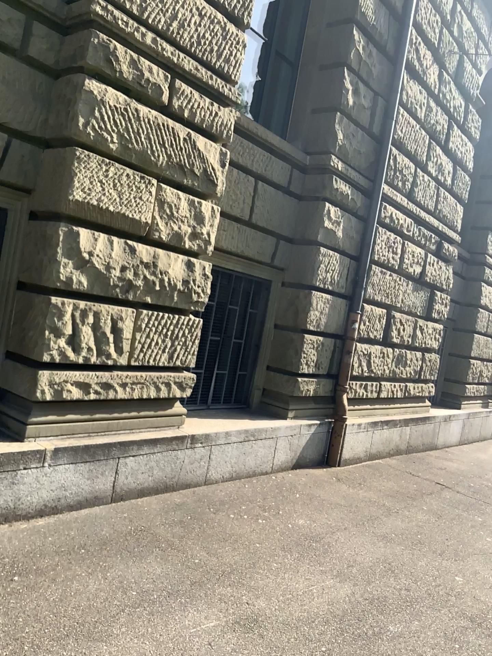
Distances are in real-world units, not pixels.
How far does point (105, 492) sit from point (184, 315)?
62.0 inches

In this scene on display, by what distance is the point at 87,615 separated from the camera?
2738 millimetres

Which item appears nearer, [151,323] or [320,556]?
[320,556]

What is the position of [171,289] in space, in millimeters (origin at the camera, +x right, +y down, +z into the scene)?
(-611, -260, 4570)

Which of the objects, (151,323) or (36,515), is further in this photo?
(151,323)

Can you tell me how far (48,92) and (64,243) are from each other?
108 centimetres

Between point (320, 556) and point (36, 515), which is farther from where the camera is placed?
point (320, 556)

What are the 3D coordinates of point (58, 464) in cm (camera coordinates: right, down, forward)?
(-129, 99, 381)

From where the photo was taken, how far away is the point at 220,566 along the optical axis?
11.6 feet

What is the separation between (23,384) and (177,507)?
1.53 metres

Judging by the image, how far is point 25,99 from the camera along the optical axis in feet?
12.4

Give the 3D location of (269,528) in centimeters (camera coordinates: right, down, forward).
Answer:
(19, 165, 437)

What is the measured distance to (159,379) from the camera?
460cm

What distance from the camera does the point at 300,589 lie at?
11.5 ft

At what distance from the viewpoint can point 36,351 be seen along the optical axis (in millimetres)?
3900

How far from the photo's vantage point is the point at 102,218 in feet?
13.0

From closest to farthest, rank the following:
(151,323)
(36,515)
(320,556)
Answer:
(36,515) → (320,556) → (151,323)

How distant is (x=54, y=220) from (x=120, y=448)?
177 cm

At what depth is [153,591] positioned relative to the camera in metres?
3.08

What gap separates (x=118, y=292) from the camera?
4.16 m

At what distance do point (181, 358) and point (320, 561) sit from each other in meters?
1.97

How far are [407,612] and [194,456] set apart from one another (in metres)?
2.12

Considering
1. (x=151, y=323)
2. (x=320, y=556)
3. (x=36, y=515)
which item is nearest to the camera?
(x=36, y=515)
